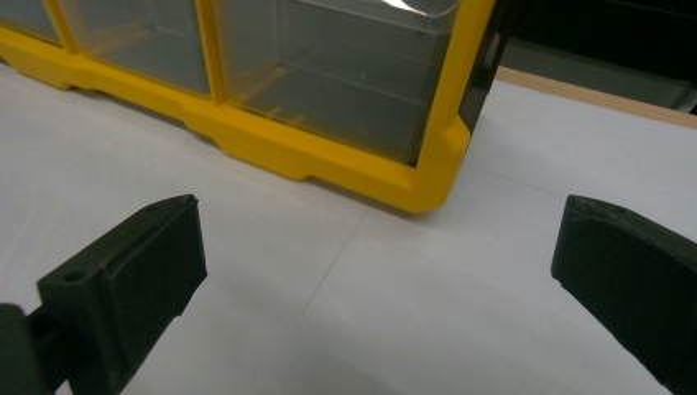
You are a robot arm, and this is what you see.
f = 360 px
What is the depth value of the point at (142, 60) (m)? Around 0.209 m.
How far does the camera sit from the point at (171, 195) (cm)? 18.2 cm, roughly.
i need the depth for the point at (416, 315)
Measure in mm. That's 144 mm.
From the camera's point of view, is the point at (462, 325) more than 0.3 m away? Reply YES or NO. NO
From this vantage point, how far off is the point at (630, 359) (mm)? It's 138 mm away.
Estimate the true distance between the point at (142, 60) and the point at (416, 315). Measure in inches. My estimate is 8.2 in.
